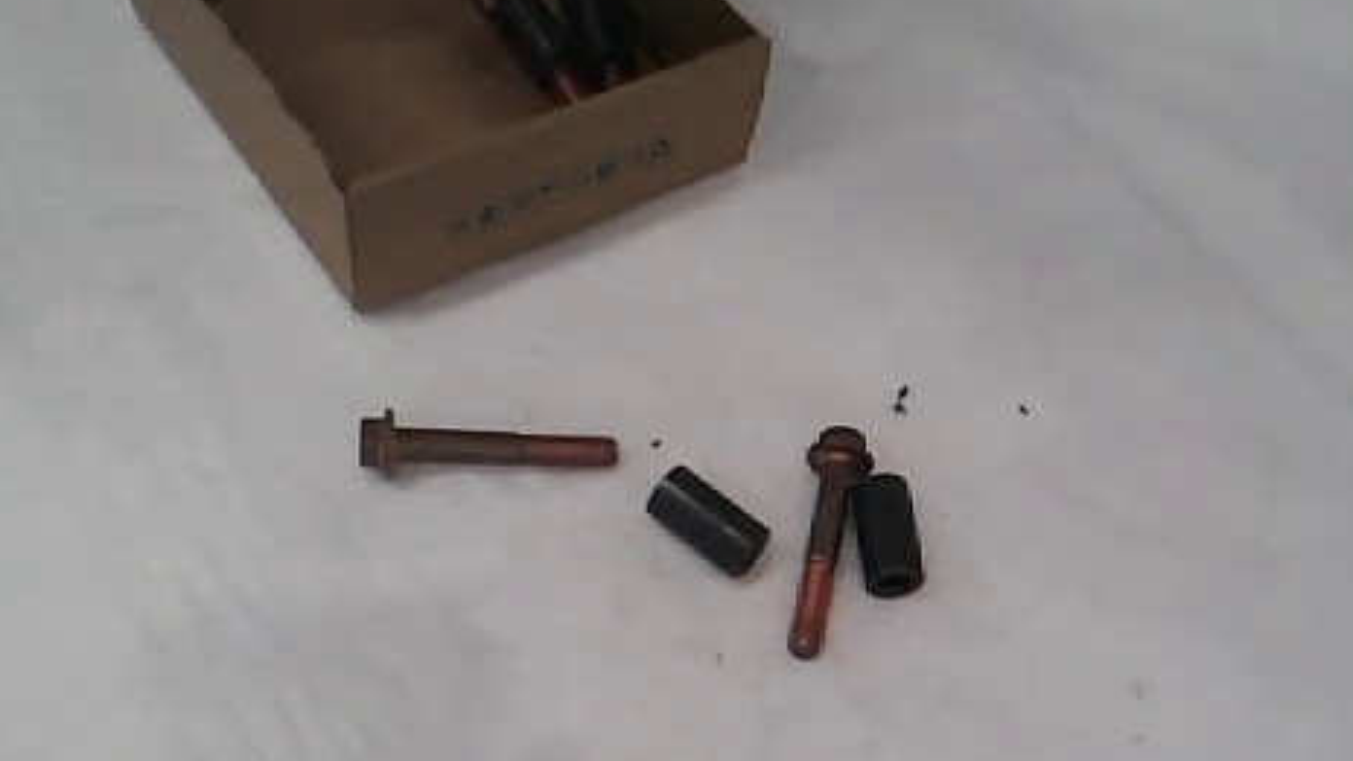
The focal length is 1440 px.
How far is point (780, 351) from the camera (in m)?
0.48
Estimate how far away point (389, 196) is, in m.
0.41
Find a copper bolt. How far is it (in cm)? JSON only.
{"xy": [386, 447], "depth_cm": 41.5}
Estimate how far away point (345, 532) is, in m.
0.42
